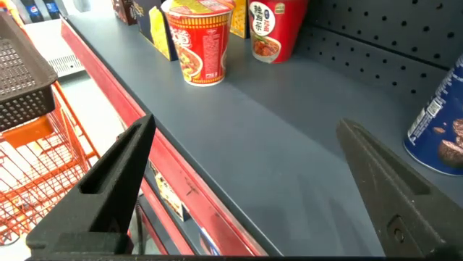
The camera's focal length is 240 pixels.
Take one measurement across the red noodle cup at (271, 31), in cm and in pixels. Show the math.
Actual span ≈ 7.9 cm
Opposite edges: (250, 31), (297, 31)
Apparent span = 297 − 250 = 47 px
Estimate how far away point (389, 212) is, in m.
0.084
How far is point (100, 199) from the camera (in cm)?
7.3
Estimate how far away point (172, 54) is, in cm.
41.4
